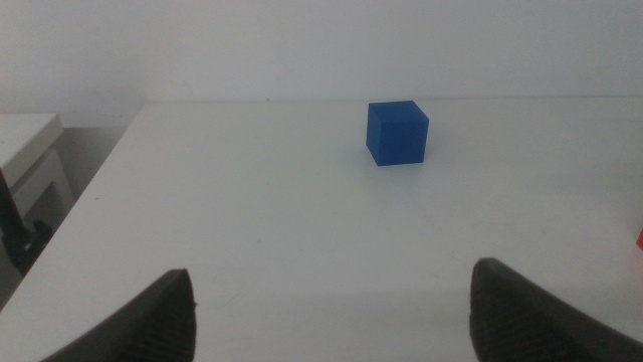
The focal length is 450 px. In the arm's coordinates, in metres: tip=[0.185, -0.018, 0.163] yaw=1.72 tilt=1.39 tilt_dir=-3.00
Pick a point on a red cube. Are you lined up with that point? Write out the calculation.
Red cube: at (640, 239)
Going straight down, the gripper lands: below the image
Offset right in the image ≈ 0.259 m
Offset up in the image ≈ 0.206 m
Image right, in the arm's axes = (cos(yaw), sin(yaw)) = (cos(1.72), sin(1.72)) = (-0.149, 0.989)
Image up, in the arm's axes = (-sin(yaw), cos(yaw)) = (-0.989, -0.149)
Move = offset right · image right + offset up · image up = 0.259 · (-0.149, 0.989) + 0.206 · (-0.989, -0.149) = (-0.242, 0.225) m
Target = tip + move = (0.185, -0.018) + (-0.242, 0.225) = (-0.057, 0.207) m
Length of the move = √((-0.242)² + 0.225²) = 0.330 m
Lined up (within 0.02 m)? 0.330 ≥ 0.02, so no
